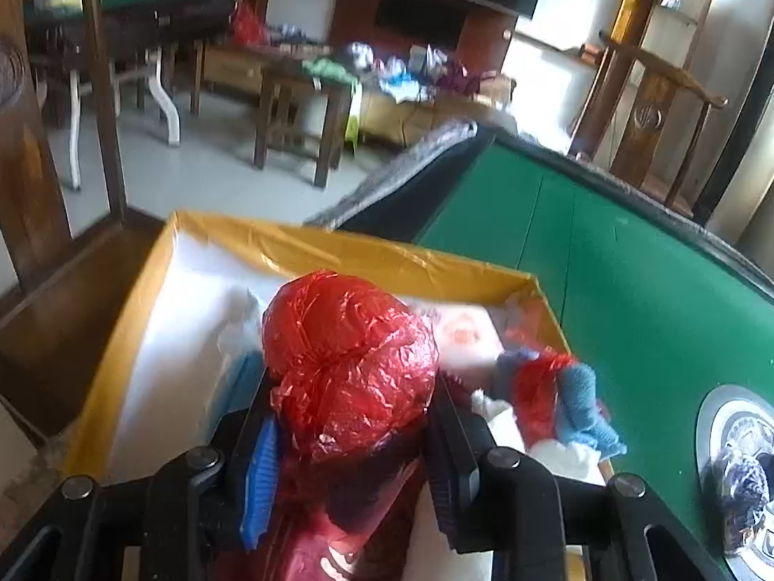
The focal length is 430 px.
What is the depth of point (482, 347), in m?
0.23
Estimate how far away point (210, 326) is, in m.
0.20
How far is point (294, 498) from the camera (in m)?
0.10
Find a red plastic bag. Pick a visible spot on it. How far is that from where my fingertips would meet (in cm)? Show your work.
Where the fingertips would meet: pixel (351, 375), depth: about 13.1 cm
Red plastic bag: pixel (350, 362), depth: about 9.9 cm
Ahead = object depth - fingertip depth = 9.9 - 13.1 = -3.2 cm
Right of the fingertips: about 0.0 cm
Down from the fingertips: about -1.2 cm
Total distance = sqrt(ahead^2 + right^2 + down^2) = sqrt((-3.2)^2 + 0.0^2 + (-1.2)^2) = 3.4 cm
